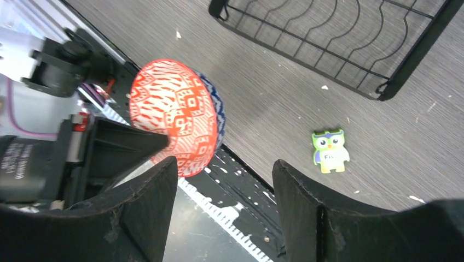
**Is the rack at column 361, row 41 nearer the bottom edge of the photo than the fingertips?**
No

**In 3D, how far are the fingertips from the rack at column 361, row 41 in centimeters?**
Approx. 33.3 cm

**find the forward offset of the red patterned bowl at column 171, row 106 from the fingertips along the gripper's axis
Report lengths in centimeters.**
Approx. 11.3 cm

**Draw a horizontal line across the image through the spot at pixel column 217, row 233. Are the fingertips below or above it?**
Above

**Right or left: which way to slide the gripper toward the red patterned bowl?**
Left

